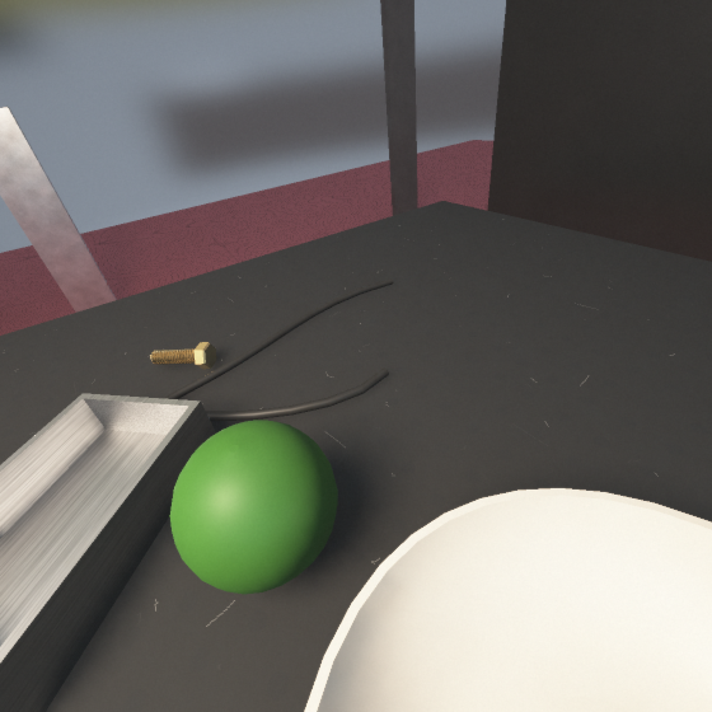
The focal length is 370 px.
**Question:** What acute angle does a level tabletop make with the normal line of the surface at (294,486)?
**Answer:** 41°

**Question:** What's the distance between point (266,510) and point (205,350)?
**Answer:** 7.6 in

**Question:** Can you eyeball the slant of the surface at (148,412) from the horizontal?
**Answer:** 90°

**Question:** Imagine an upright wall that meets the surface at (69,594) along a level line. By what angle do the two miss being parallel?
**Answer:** 0°

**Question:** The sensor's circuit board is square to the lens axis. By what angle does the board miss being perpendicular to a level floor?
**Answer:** 36°

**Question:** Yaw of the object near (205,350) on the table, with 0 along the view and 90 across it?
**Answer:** 79°

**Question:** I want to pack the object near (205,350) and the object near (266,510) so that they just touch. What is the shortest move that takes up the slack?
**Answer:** 5.0 in

